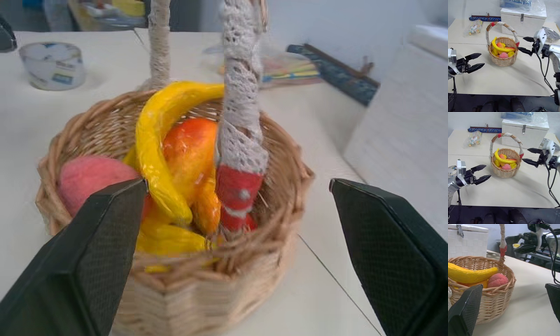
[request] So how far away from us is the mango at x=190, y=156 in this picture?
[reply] 8.9 inches
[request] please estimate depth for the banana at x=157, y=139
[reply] 7.9 inches
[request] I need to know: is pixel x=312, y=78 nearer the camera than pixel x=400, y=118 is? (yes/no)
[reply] no
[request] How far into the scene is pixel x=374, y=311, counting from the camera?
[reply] 2.9 inches
